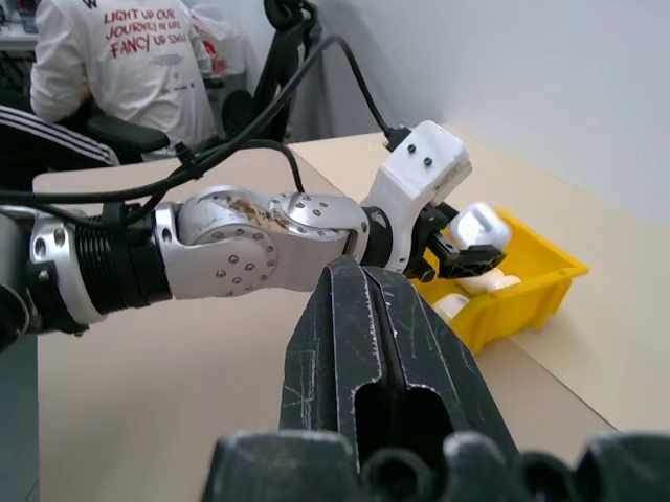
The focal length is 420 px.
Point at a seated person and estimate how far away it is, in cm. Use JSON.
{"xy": [104, 52], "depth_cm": 104.4}
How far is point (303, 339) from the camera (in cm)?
6.9
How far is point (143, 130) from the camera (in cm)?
85.7
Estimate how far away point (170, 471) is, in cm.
26.4
